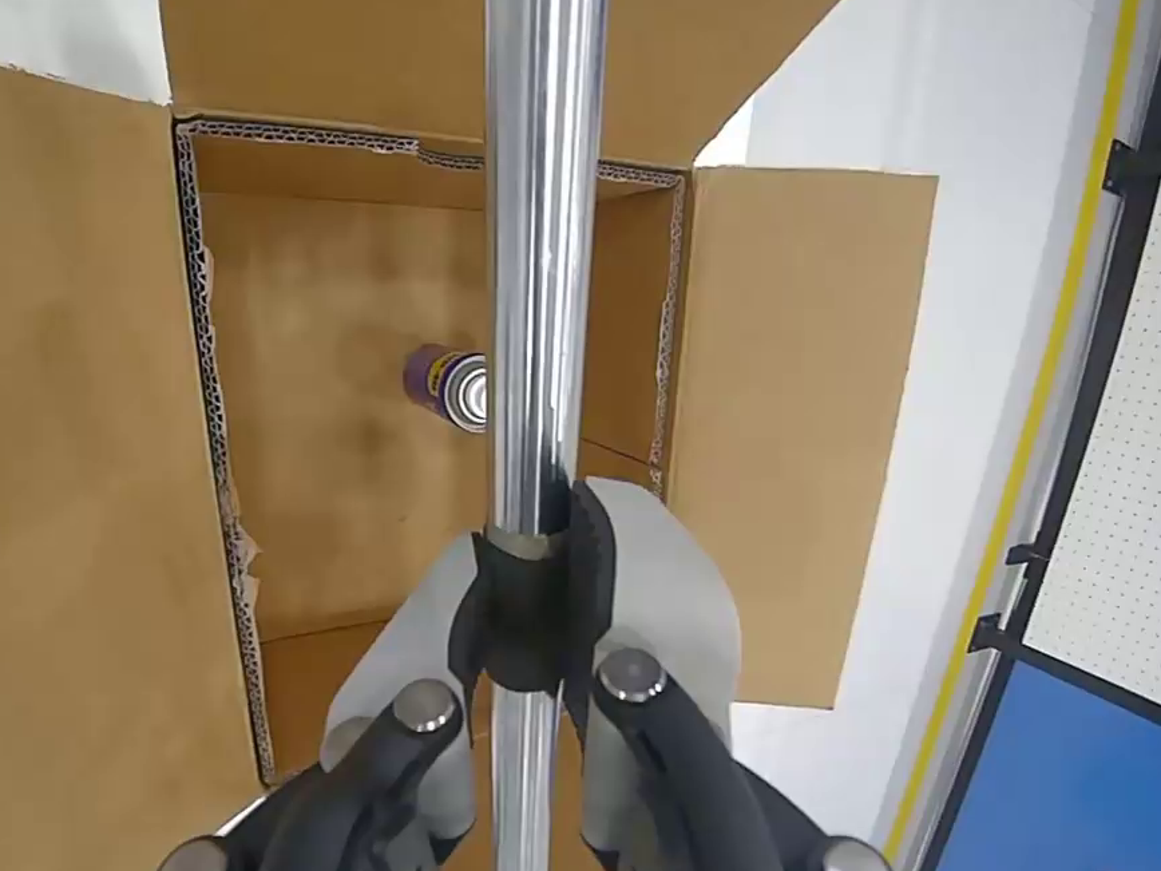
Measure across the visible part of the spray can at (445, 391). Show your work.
Actual size ≈ 4.1 cm
Opposite edges: (441, 416), (454, 349)
Apparent size = √((454 - 441)² + (416 - 349)²) = 68 px
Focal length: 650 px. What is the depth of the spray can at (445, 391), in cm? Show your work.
Depth = focal length × actual size / apparent size = 650 × 4.1 / 68 = 39.2 cm
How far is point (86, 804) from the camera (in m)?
0.233
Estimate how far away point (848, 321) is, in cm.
33.3
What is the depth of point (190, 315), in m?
0.247
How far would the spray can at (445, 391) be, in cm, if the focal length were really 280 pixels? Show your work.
Depth = focal length × actual size / apparent size = 280 × 4.1 / 68 = 16.9 cm
